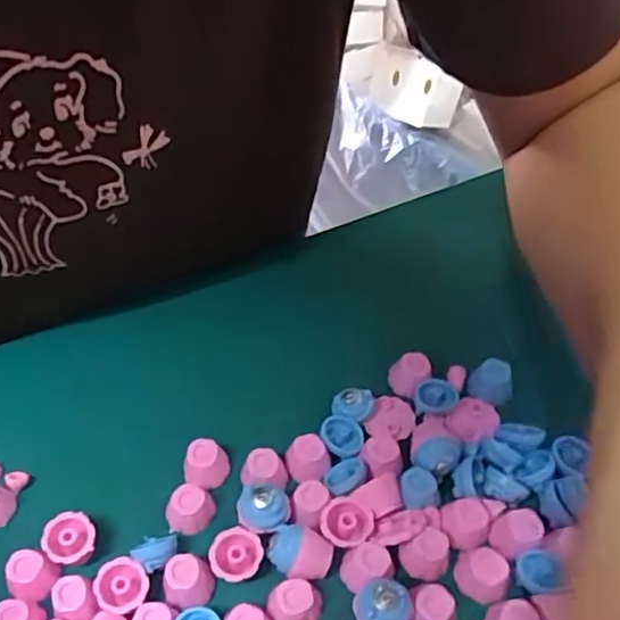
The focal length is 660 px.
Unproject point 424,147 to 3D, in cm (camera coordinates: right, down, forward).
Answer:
(14.6, -20.6, 89.8)

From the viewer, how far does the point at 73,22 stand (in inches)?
8.60

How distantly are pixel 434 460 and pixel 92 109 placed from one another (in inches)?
7.41

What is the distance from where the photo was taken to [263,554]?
249mm

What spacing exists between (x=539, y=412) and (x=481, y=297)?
0.072 metres

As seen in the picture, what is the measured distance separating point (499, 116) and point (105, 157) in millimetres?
180

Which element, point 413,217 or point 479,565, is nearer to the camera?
point 479,565

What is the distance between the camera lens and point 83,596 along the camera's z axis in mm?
233

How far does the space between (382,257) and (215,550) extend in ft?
0.654

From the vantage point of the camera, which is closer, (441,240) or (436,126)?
(441,240)

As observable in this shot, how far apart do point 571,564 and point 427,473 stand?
0.104 metres

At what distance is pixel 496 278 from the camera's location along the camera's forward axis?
354 millimetres

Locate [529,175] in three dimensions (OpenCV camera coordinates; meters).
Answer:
(0.096, -0.058, 0.310)

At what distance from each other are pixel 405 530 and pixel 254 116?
0.191 meters

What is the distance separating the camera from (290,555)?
0.245 metres

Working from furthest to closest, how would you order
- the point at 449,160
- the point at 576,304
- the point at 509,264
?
the point at 449,160
the point at 509,264
the point at 576,304

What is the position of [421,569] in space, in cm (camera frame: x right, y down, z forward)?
(4.4, 10.1, 25.3)

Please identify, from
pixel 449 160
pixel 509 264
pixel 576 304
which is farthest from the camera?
pixel 449 160

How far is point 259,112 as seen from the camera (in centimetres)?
30.5

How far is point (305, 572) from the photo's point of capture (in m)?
0.243

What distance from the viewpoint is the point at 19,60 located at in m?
0.210

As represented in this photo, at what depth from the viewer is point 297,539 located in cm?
24.5

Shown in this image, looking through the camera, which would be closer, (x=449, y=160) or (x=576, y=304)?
(x=576, y=304)
